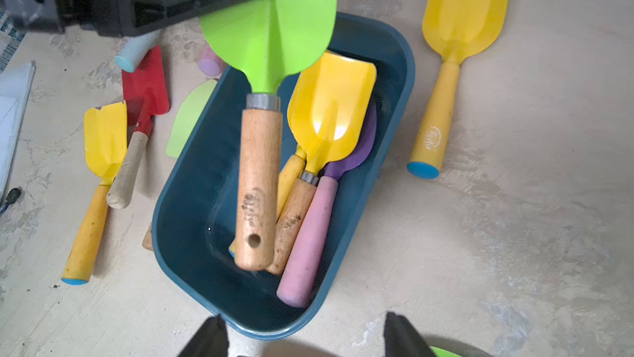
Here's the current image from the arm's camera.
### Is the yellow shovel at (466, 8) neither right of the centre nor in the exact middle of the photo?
No.

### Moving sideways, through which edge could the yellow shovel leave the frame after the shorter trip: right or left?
Right.

